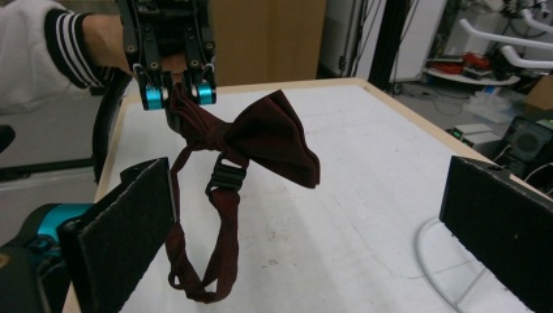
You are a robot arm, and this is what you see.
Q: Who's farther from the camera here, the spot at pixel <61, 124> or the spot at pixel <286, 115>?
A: spot at pixel <61, 124>
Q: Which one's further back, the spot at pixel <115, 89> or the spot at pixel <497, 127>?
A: spot at pixel <497, 127>
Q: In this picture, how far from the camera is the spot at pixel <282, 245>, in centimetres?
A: 28.8
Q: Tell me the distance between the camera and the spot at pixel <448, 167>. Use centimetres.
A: 41.6
